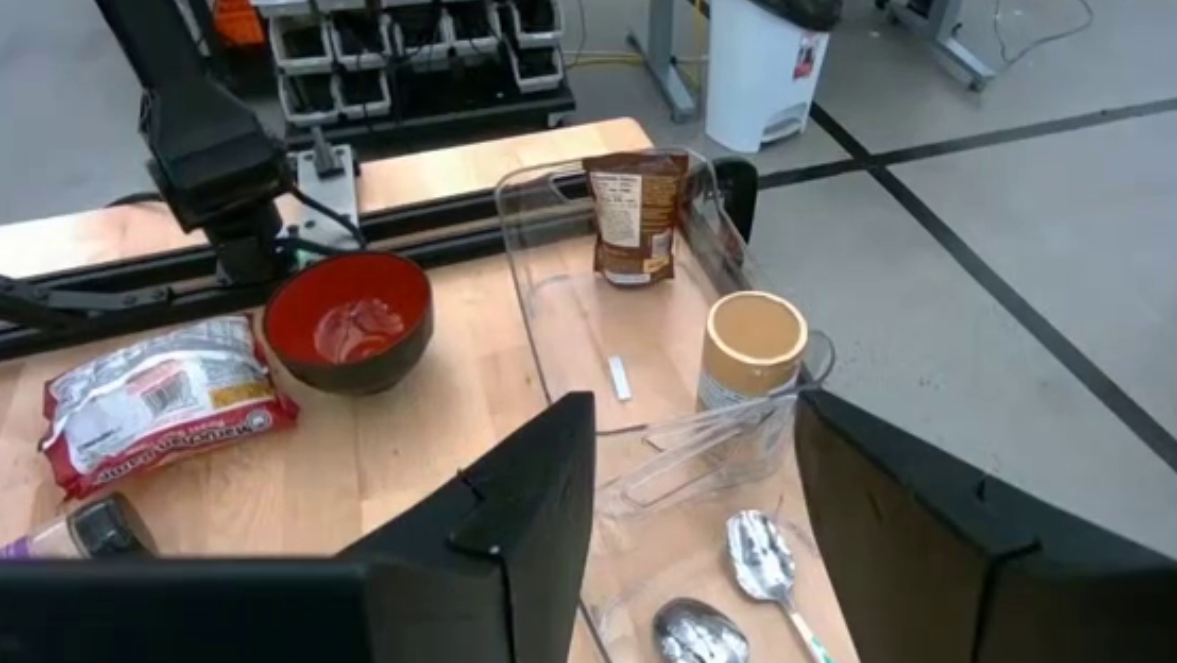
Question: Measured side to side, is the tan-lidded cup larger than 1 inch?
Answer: Yes.

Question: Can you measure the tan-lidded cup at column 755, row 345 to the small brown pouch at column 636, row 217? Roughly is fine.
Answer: They're about 7 inches apart.

